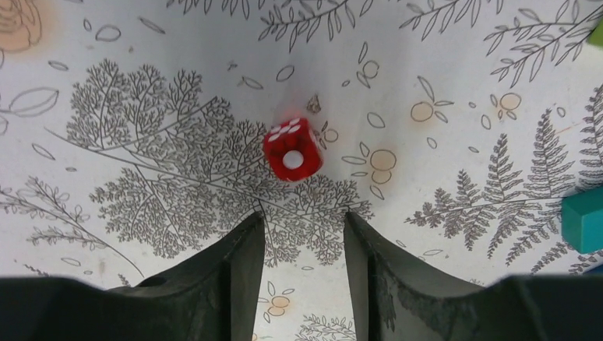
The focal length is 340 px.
**For the point at <135, 170> and the red die at pixel <292, 149>, how much farther from the camera is the first in mm?**
21 millimeters

**In this picture, how far from the camera is the point at <510, 226> in mm?**
158 millimeters

**Does the point at <51, 115> appear deeper in the image than the point at <230, 332>? Write 1 for yes and 0 for no.**
1

**Of the point at <511, 158> and the point at <67, 298>, which one is farther from the camera?**
The point at <511, 158>

**Camera distance of the point at <262, 306> in mm?**
181 millimeters

**How far is the point at <51, 115> located from the red die at pixel <292, 149> in mm?**
91 millimeters

